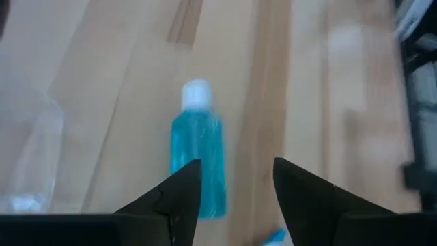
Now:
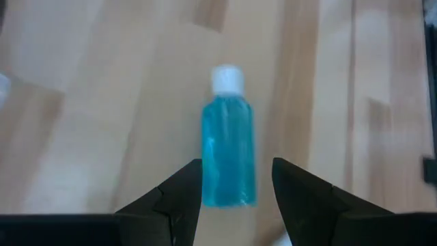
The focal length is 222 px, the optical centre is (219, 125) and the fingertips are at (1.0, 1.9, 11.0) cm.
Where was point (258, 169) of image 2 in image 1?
[228, 181]
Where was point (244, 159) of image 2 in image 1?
[213, 172]
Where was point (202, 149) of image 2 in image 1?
[171, 161]
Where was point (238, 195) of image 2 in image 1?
[208, 209]
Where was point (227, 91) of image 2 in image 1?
[194, 105]
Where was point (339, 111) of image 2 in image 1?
[313, 121]
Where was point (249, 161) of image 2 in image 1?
[218, 175]
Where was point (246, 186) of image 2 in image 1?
[213, 198]
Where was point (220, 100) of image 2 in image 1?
[187, 113]
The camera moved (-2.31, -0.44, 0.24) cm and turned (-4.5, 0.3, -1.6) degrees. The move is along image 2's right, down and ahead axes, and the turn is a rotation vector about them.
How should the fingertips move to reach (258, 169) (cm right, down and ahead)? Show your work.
Same point in image 1: (228, 181)
Lens distortion: small
Corrected for the turn = (228, 181) rotated by (4.5, -0.3, 1.6) degrees = (225, 163)
Shift in x = 225 - 258 = -33 px
Pixels from centre = 225 - 219 = 6 px
Depth = (focal length * move right - pixels from centre * move ahead) / shift = (222 * (-2.31) - 6 * 0.24) / (-33) = (-512.82 - 1.44) / (-33) = -514.26 / (-33) = 15.6 cm
Right of the camera = (x - centre x) * depth / focal length = (258 - 219) * 15.6 / 222 = 2.7 cm
Down from the camera = (y - centre y) * depth / focal length = (169 - 125) * 15.6 / 222 = 3.1 cm
Offset = (right, down, depth) - fingertips = (2.7, 3.1, 15.6) - (1.0, 1.9, 11.0) = (1.7, 1.2, 4.6) cm
Between the fingers? no
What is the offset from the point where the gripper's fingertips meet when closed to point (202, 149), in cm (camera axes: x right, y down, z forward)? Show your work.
Same point in image 1: (171, 161)
Lens distortion: small
Corrected for the turn = (171, 161) rotated by (4.5, -0.3, 1.6) degrees = (169, 142)
Shift in x = 169 - 202 = -33 px
Pixels from centre = 169 - 219 = -50 px
Depth = (focal length * move right - pixels from centre * move ahead) / shift = (222 * (-2.31) - (-50) * 0.24) / (-33) = (-512.82 - (-12)) / (-33) = -500.82 / (-33) = 15.2 cm
Right of the camera = (x - centre x) * depth / focal length = (202 - 219) * 15.2 / 222 = -1.2 cm
Down from the camera = (y - centre y) * depth / focal length = (149 - 125) * 15.2 / 222 = 1.6 cm
Offset = (right, down, depth) - fingertips = (-1.2, 1.6, 15.2) - (1.0, 1.9, 11.0) = (-2.2, -0.3, 4.2) cm
Between the fingers? no
